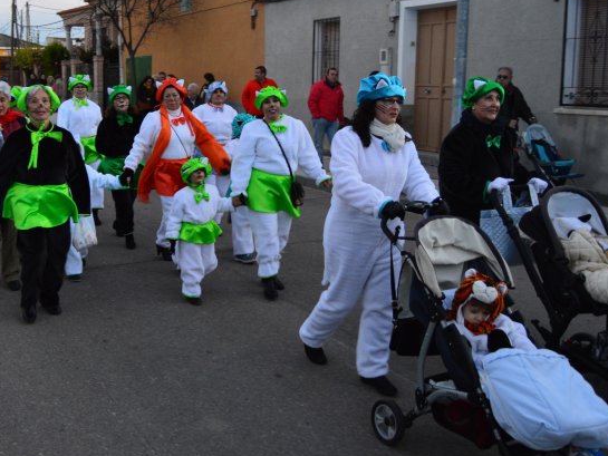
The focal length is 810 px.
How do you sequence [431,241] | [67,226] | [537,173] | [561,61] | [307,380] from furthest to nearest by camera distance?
[561,61] > [537,173] > [67,226] > [307,380] > [431,241]

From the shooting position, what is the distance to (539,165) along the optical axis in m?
10.7

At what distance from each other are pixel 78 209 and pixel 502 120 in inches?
134

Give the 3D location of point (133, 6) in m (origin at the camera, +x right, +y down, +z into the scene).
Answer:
(-5.61, -7.30, 26.46)

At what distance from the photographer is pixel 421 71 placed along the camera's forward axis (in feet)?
50.5

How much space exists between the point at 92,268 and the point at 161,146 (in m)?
1.38

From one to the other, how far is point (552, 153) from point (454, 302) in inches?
326

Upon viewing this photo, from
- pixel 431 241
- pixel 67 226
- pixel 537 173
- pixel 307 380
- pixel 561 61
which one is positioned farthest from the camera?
pixel 561 61

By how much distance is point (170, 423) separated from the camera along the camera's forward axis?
4.41m

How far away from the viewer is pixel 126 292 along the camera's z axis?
7.05 m

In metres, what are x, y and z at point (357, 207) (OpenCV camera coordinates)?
(0.30, -0.11, 4.53)

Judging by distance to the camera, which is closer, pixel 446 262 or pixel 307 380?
pixel 446 262

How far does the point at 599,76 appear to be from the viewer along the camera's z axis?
11.7 meters

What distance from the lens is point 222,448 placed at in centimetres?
412

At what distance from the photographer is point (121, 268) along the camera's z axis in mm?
7949

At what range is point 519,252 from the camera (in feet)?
16.1

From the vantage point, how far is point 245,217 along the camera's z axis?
7996 millimetres

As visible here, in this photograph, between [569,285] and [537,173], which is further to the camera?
[537,173]

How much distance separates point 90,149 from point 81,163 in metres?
3.55

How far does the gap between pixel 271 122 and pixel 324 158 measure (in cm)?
1021

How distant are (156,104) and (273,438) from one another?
5.13 meters

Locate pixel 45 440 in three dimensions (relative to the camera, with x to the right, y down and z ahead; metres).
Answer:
(-1.34, 1.10, 4.17)

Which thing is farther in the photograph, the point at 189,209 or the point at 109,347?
the point at 189,209
